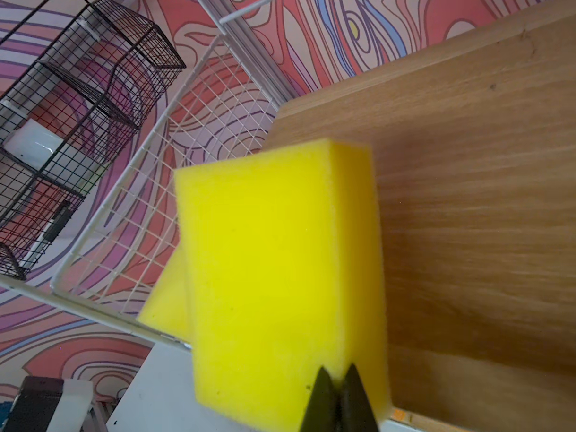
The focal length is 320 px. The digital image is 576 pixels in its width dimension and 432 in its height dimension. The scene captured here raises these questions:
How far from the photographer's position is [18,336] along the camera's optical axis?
1.967ft

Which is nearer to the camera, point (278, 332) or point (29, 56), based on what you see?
point (278, 332)

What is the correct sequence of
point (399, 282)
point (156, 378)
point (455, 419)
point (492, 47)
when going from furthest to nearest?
point (156, 378), point (492, 47), point (399, 282), point (455, 419)

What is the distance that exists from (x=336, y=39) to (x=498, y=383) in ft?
1.983

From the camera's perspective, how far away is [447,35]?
43.8 cm

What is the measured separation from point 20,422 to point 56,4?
0.547 m

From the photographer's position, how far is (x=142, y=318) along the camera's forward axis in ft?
0.624

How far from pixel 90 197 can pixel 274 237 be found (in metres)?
0.624

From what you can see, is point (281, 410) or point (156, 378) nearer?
point (281, 410)

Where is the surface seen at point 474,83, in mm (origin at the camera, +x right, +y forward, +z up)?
(96, 149, 64)

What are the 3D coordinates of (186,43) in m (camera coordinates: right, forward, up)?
(-0.195, 0.654, 0.323)

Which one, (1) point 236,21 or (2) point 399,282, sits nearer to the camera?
(2) point 399,282

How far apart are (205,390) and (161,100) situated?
0.625 m

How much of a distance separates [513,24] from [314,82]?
1.946 feet

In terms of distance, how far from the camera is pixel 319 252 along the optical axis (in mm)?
91

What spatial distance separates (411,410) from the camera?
0.330 feet

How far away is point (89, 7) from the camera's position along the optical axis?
529 millimetres

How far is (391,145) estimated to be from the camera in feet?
0.545

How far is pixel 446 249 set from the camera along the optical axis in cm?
11.7

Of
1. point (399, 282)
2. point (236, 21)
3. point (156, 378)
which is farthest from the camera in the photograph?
point (236, 21)

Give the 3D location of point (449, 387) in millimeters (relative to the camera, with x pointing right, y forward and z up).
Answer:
(51, 96, -50)

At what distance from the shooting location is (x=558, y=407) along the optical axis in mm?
76

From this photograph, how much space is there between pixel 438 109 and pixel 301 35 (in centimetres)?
54.9
